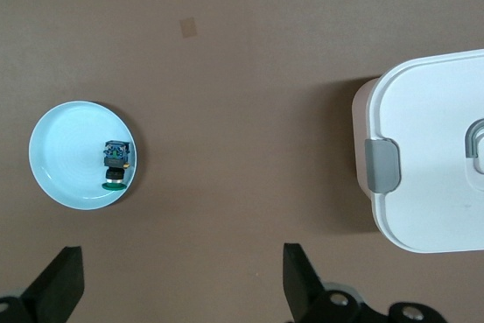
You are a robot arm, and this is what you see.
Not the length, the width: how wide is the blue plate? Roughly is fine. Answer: 19 centimetres.
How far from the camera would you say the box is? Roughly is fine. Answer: 39 centimetres.
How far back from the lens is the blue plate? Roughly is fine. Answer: 58 centimetres.
